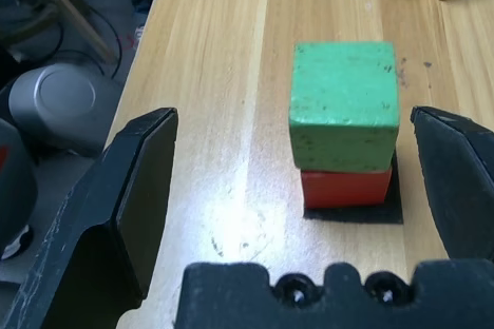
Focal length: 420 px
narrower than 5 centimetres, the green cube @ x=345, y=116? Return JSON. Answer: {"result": true}
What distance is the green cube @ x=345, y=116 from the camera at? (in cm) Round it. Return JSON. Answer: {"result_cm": 15}
